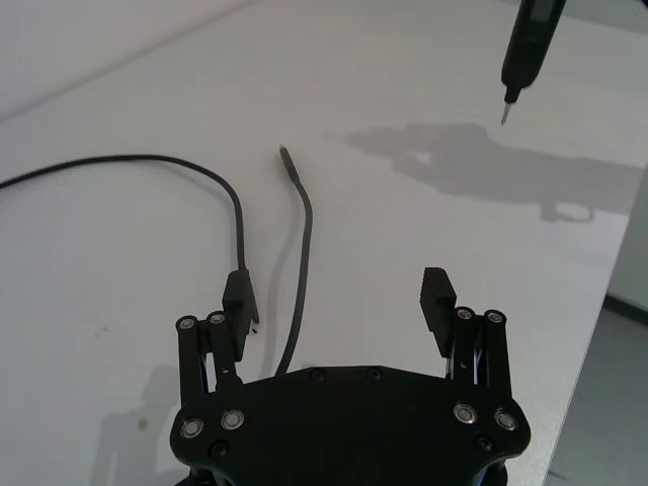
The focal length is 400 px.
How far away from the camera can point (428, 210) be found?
0.973 feet

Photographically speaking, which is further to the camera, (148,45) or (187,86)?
(148,45)

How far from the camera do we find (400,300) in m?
0.25

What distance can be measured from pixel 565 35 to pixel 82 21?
564 millimetres

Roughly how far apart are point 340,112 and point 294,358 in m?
0.25

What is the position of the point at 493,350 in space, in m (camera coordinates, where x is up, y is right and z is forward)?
(-0.036, 0.058, 0.134)

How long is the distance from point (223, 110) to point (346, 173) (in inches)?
5.88

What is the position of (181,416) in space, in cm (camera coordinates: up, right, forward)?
(-4.4, -3.6, 10.1)

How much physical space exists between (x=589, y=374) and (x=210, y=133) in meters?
1.15

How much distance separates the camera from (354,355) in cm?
22.5

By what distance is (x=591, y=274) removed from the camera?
25.7cm

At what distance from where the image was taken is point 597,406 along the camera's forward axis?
38.94 inches

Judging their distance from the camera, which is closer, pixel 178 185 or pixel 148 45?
pixel 178 185

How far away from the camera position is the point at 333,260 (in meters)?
0.27

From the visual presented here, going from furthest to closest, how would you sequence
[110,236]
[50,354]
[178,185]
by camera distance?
[178,185] → [110,236] → [50,354]

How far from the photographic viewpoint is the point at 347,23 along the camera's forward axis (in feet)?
1.70

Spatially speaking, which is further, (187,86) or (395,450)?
(187,86)

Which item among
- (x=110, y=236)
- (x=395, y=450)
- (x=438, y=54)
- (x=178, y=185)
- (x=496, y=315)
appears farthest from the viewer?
(x=438, y=54)

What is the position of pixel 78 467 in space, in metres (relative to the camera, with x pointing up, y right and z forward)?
(-0.108, -0.119, 0.191)

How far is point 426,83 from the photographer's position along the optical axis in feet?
1.37

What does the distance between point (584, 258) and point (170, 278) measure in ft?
0.91

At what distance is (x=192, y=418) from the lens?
0.10 m

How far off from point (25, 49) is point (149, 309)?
30.2 cm
